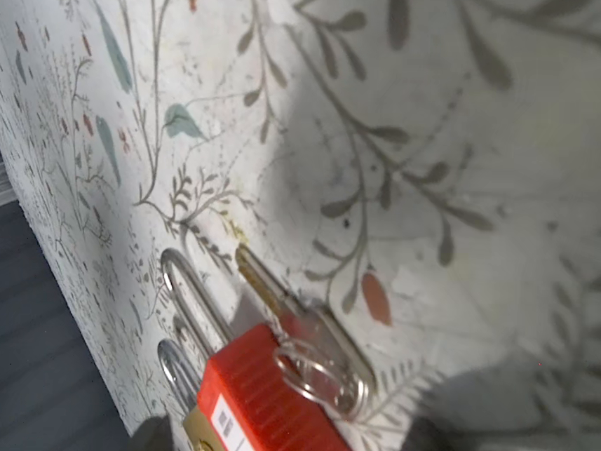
What's the z-distance of the spot at (x=134, y=439) from the camera? In m, please.
0.089 meters
Say how far the spot at (x=82, y=129) is from the spot at (x=49, y=402). In m, please.
0.587 meters
Which of the two, the spot at (x=82, y=129) or the spot at (x=197, y=45), is further from the camera?
The spot at (x=82, y=129)
What distance is the spot at (x=337, y=301) from the camera at? In m, please.
0.109 meters
Between the spot at (x=197, y=45) and the spot at (x=134, y=439), what's the distance? In m, please.
0.081 meters
Does the spot at (x=431, y=384) fall at a range of less than 0.07 meters from the camera? Reply YES or NO.
NO
depth of the spot at (x=88, y=259)
In m, please.
0.384 meters
